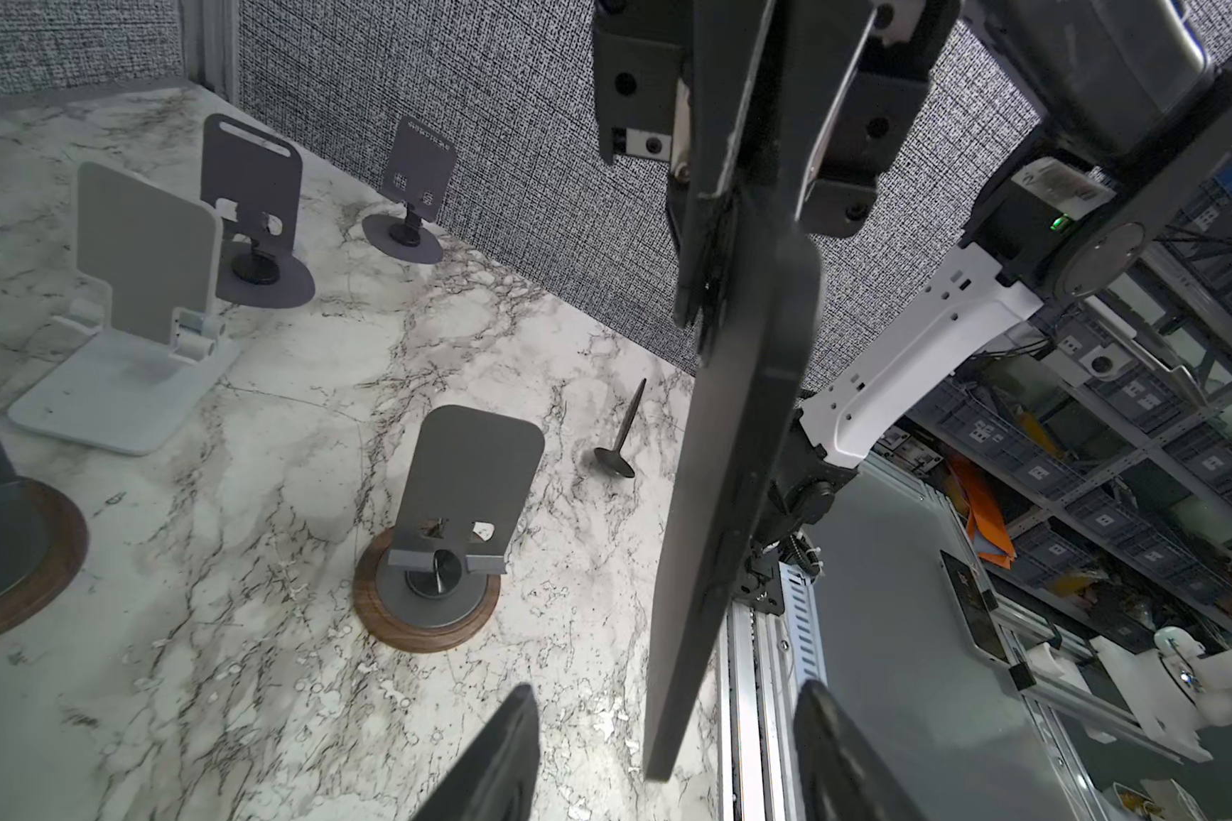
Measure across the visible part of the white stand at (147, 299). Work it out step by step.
Physical size ≈ 14.5 cm
Endpoints: (105, 448), (177, 196)
Apparent size = √((177 - 105)² + (448 - 196)²) = 262 px
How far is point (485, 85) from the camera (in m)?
0.585
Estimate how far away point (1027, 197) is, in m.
0.339
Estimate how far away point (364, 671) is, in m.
0.286
